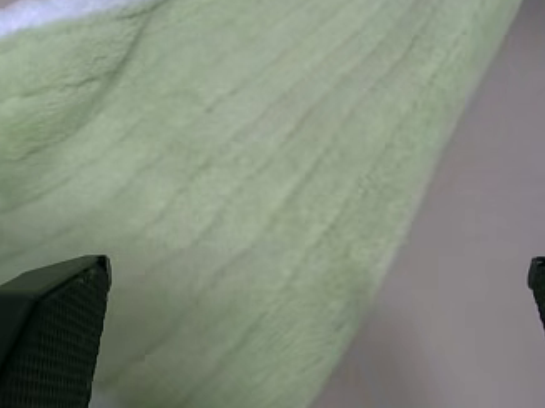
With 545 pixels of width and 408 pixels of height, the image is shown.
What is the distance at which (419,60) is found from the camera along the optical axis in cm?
22.0

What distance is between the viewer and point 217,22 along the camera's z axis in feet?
0.672

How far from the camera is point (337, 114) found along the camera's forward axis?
7.70 inches

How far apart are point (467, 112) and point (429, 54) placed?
0.024 meters

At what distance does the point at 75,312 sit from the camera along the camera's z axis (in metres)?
0.086

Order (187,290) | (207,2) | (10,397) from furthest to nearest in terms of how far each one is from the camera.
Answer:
1. (207,2)
2. (187,290)
3. (10,397)

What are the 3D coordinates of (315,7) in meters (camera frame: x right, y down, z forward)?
(0.014, -0.065, 0.219)

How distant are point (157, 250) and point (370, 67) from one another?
0.319ft

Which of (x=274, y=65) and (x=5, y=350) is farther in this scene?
(x=274, y=65)

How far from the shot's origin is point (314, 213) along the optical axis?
171 mm

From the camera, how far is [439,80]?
0.717 feet

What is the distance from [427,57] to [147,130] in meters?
0.101

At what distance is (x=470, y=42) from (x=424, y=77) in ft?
0.102

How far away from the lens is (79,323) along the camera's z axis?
0.088 m

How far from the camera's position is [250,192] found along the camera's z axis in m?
0.170

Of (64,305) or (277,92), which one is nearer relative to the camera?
(64,305)

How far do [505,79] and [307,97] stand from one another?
7.9 centimetres

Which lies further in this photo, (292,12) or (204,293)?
(292,12)

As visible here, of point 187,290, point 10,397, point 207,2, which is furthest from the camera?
point 207,2

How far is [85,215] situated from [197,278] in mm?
31

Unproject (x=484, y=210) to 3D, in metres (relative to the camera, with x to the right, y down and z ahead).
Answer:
(0.060, 0.002, 0.190)

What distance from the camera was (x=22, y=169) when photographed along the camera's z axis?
0.157 m

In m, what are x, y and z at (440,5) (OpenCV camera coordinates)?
(0.060, -0.071, 0.238)
